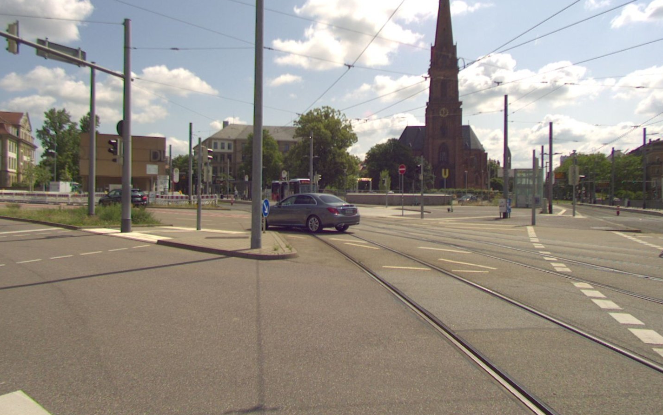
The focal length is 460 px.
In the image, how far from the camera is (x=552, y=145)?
3767 cm

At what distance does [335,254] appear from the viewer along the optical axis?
36.6 feet

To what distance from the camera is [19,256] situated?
11.0 m

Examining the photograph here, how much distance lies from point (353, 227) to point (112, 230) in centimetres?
954

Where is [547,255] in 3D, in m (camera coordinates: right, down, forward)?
(5.24, 1.13, 11.39)

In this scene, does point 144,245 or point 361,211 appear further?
point 361,211

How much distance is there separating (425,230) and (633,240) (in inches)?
293

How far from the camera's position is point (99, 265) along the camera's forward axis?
31.9ft

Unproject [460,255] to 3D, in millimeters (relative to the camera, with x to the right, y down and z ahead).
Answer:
(3071, 1100, 11157)

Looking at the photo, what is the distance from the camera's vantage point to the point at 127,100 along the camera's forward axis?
1591 centimetres

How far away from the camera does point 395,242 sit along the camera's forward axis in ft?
46.3

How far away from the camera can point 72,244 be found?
1342 cm

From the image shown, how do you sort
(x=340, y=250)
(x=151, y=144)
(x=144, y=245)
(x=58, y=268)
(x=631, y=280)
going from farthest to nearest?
1. (x=151, y=144)
2. (x=144, y=245)
3. (x=340, y=250)
4. (x=58, y=268)
5. (x=631, y=280)

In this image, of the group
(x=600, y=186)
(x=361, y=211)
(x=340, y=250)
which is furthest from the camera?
(x=600, y=186)

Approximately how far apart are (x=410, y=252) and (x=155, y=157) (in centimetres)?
4958

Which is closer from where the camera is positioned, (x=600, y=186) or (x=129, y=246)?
(x=129, y=246)

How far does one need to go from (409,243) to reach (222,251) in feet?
19.2

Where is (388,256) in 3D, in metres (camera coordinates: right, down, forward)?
(1.32, 1.09, 10.76)

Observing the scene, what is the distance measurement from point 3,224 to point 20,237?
718 cm

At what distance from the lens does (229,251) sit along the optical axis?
10.8 metres

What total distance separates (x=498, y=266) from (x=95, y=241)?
11.6 m

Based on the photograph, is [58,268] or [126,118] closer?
[58,268]

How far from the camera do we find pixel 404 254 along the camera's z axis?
11.1 m
